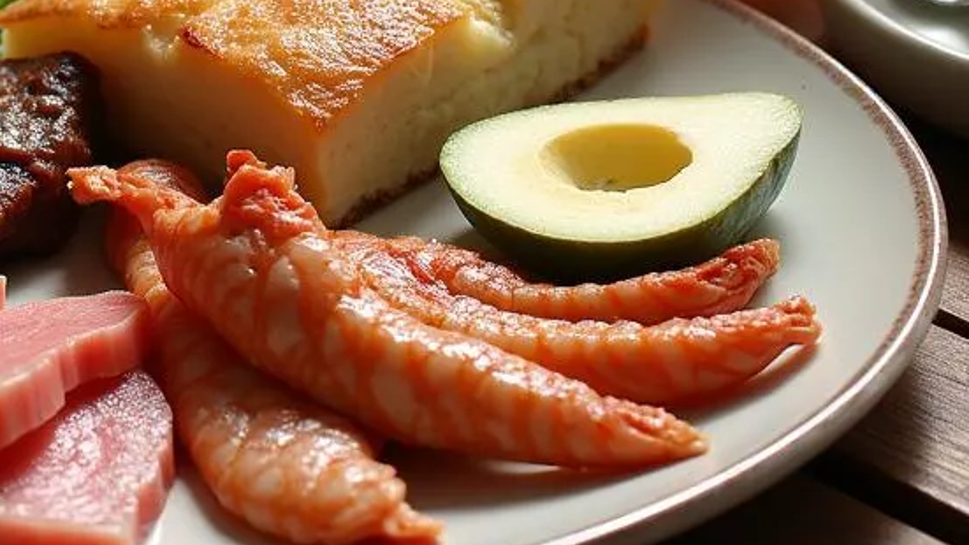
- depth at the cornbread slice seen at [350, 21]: 63.3 cm
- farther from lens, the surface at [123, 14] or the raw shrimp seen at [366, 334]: the surface at [123, 14]
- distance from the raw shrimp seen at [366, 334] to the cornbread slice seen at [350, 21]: 10.1 cm
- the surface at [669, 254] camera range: 58.0 cm
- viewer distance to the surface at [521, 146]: 60.9 cm
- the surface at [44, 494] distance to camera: 52.8 cm
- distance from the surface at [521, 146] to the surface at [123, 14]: 8.1 cm
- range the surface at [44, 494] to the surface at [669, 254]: 12.0 cm
